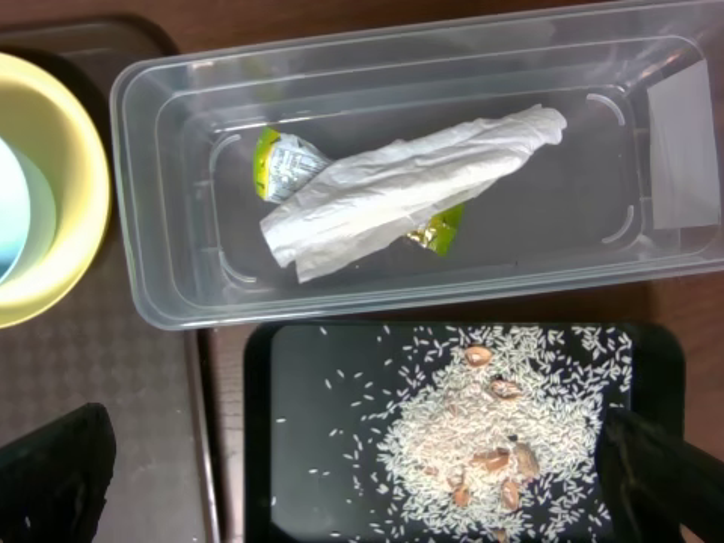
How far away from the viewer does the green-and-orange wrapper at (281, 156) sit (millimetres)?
310

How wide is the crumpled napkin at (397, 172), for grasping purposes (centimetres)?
5

